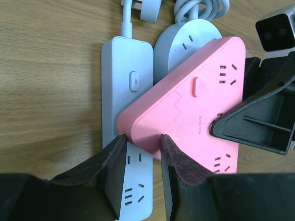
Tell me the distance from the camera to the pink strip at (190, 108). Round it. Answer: 16 centimetres.
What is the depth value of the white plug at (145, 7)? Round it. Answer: 19 centimetres.
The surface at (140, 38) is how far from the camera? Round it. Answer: 21 centimetres.
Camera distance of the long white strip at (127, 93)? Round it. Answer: 18 centimetres.
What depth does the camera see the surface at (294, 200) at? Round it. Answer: 3 centimetres.
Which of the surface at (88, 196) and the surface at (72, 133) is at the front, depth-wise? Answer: The surface at (88, 196).
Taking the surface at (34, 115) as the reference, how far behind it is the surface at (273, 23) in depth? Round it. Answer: 7 centimetres.
